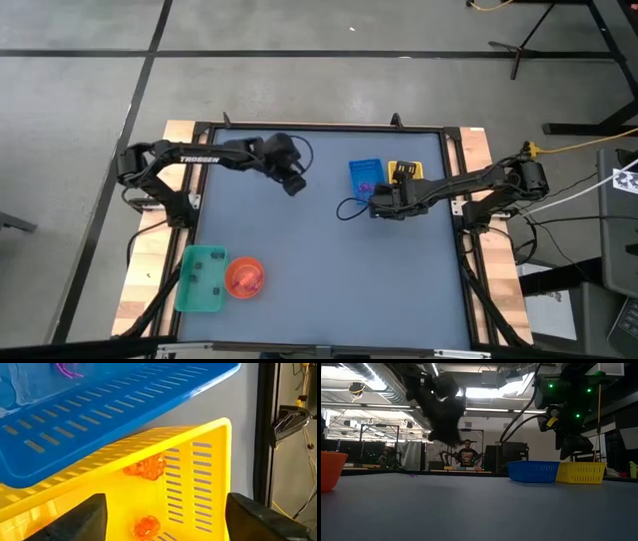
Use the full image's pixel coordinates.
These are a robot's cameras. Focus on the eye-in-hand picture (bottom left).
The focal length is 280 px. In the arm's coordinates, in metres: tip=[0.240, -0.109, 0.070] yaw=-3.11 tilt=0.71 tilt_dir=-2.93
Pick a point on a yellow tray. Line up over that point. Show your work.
Yellow tray: at (186, 506)
Going straight down, the gripper lands at: (73, 468)
Offset right in the picture ≈ 0.087 m
Offset up in the picture ≈ -0.043 m
Picture right, in the arm's axes = (cos(yaw), sin(yaw)) = (cos(-3.11), sin(-3.11)) = (-1.000, -0.032)
Picture up, in the arm's axes = (-sin(yaw), cos(yaw)) = (0.032, -1.000)
Move = offset right * picture right + offset up * picture up = 0.087 * (-1.000, -0.032) + (-0.043) * (0.032, -1.000) = (-0.088, 0.040) m
Target = tip + move = (0.240, -0.109) + (-0.088, 0.040) = (0.152, -0.069) m
Length of the move = sqrt((-0.088)^2 + 0.040^2) = 0.097 m
Lined up before the move (within 0.02 m)? 0.097 >= 0.02, so no
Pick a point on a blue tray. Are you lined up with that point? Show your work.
Blue tray: at (127, 403)
Going straight down, the gripper lands at: (73, 468)
Offset right in the picture ≈ 0.012 m
Offset up in the picture ≈ 0.039 m
Picture right, in the arm's axes = (cos(yaw), sin(yaw)) = (cos(-3.11), sin(-3.11)) = (-1.000, -0.032)
Picture up, in the arm's axes = (-sin(yaw), cos(yaw)) = (0.032, -1.000)
Move = offset right * picture right + offset up * picture up = 0.012 * (-1.000, -0.032) + 0.039 * (0.032, -1.000) = (-0.011, -0.039) m
Target = tip + move = (0.240, -0.109) + (-0.011, -0.039) = (0.229, -0.148) m
Length of the move = sqrt((-0.011)^2 + (-0.039)^2) = 0.041 m
Lined up (within 0.02 m)? 0.041 >= 0.02, so no
